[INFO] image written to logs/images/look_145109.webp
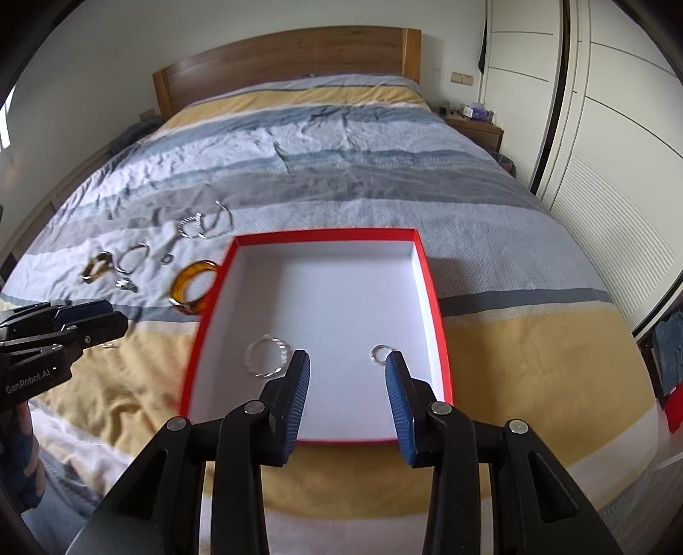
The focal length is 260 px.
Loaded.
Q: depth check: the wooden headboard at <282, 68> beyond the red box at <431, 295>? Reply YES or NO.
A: YES
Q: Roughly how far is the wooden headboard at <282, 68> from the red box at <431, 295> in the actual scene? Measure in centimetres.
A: About 178.3 cm
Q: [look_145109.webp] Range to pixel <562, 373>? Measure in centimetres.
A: About 18.8 cm
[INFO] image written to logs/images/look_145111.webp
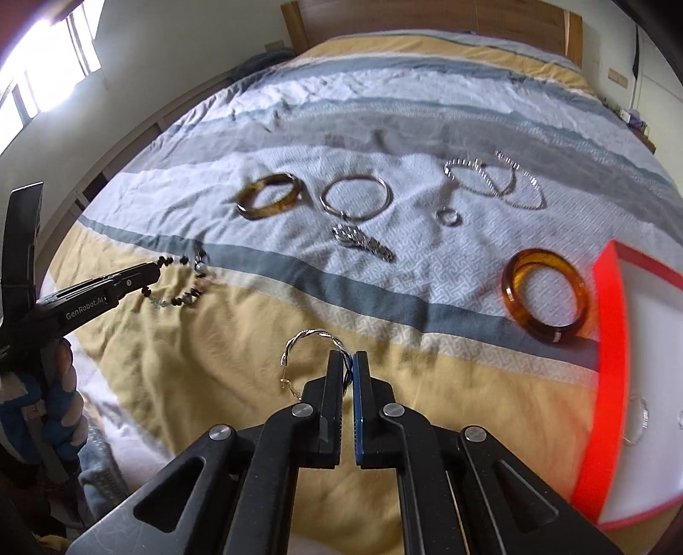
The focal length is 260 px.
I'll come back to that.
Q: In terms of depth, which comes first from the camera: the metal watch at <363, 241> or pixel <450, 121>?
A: The metal watch at <363, 241>
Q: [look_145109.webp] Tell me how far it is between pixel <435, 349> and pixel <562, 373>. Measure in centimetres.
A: About 14.6 cm
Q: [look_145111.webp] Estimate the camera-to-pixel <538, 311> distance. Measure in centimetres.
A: About 15.2 cm
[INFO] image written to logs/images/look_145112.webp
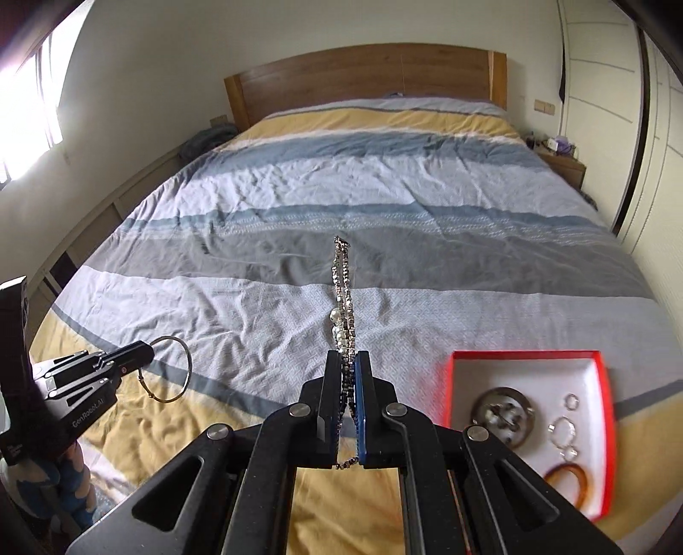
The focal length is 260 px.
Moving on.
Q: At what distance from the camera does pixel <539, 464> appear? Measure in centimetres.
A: About 17.4 cm
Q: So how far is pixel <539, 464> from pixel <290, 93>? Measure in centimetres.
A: About 196.8 cm
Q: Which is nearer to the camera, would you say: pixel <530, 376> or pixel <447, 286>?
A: Pixel <530, 376>
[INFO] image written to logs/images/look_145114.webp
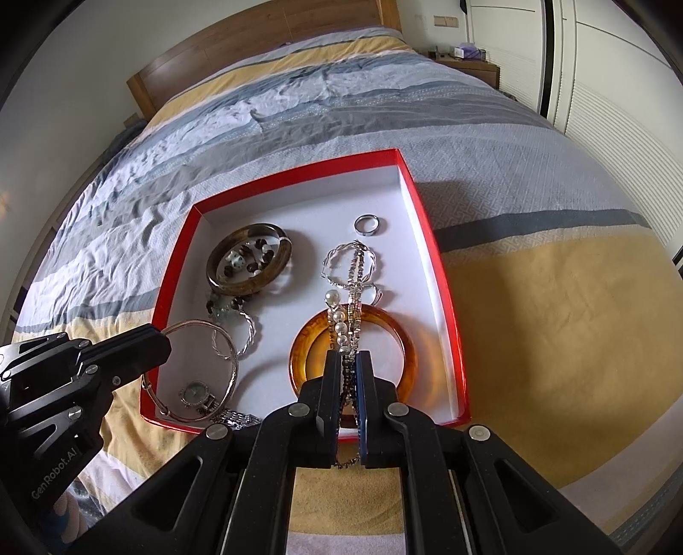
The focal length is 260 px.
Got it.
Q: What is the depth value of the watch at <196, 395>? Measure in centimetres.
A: About 15.9 cm
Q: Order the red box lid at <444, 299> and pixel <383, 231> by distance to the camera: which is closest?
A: The red box lid at <444, 299>
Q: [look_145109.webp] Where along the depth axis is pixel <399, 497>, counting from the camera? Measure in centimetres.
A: About 14.5 cm
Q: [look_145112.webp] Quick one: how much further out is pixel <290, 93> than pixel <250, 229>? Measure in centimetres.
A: About 80.8 cm
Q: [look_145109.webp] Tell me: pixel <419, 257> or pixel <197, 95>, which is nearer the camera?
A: Pixel <419, 257>
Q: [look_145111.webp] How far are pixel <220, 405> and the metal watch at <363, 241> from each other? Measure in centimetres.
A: About 16.8 cm
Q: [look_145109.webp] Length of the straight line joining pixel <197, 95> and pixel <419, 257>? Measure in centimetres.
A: About 198.8 cm
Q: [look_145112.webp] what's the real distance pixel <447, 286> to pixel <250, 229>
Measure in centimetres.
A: About 41.7 cm
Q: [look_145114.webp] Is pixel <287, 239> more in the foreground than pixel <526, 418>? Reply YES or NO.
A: NO
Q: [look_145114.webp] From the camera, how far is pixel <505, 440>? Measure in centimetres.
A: About 10.7 cm
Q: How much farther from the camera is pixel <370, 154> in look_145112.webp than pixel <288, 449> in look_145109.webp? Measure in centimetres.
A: 72.4 cm
